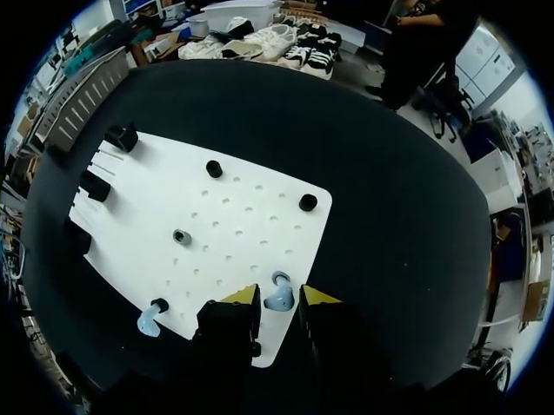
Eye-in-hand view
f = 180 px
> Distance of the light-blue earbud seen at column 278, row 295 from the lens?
9.4 cm.
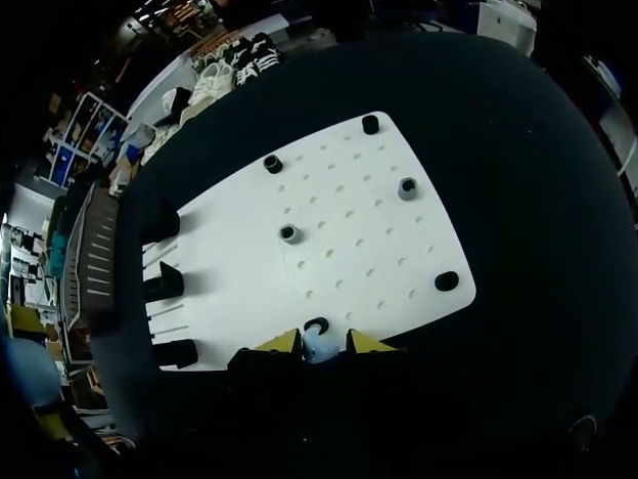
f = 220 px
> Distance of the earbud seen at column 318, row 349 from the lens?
8.1 cm.
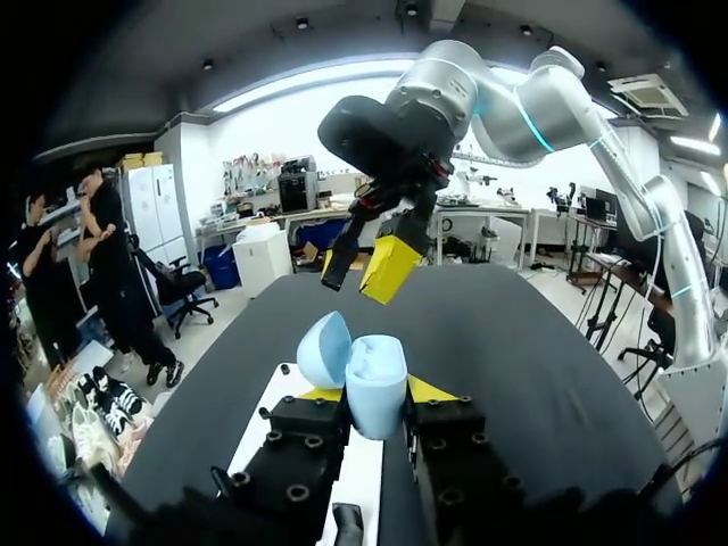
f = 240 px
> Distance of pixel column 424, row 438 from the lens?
6.7 cm.
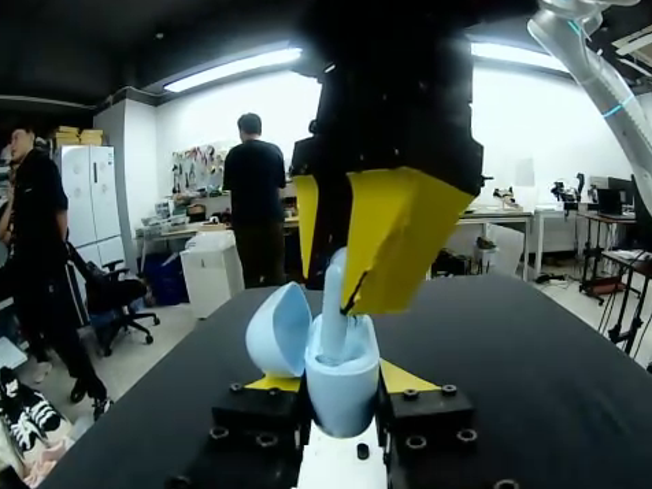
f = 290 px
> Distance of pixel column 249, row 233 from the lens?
198.3 cm.
